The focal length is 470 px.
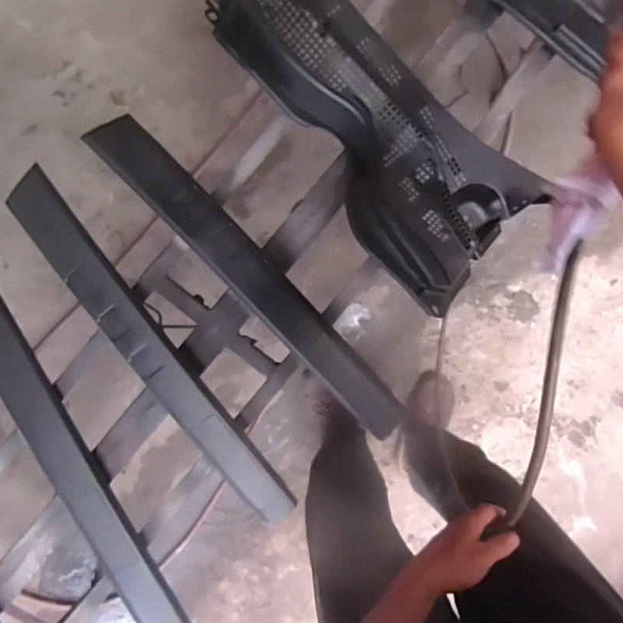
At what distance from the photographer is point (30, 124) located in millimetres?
1070

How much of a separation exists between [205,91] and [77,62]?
11.37 inches

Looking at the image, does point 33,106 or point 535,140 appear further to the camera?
point 535,140

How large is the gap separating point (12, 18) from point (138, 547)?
3.739 ft

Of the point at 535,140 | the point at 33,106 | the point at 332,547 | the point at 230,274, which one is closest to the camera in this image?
the point at 230,274

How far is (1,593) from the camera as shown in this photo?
0.696 meters

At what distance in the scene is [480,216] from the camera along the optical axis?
30.02 inches

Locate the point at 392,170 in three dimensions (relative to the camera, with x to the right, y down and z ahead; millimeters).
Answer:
(116, -202, 678)

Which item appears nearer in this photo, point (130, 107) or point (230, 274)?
point (230, 274)

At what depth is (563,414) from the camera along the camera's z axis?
49.96 inches

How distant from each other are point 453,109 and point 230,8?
0.745 metres

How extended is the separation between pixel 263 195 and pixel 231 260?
0.544 metres

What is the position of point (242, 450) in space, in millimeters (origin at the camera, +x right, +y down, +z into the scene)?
(-103, 209, 707)

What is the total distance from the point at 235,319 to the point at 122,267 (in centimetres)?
54.7

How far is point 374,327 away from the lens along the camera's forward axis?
4.076ft

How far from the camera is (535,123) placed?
1156mm

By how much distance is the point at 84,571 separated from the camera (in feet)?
3.866

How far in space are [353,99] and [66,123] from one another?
77.4cm

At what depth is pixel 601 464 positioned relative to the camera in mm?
1240

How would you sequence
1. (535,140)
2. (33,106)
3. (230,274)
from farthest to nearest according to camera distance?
(535,140) → (33,106) → (230,274)

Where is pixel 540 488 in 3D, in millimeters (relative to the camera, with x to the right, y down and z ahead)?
(624, 483, 1289)

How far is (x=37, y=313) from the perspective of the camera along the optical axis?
1.111m

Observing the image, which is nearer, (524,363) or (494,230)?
(494,230)
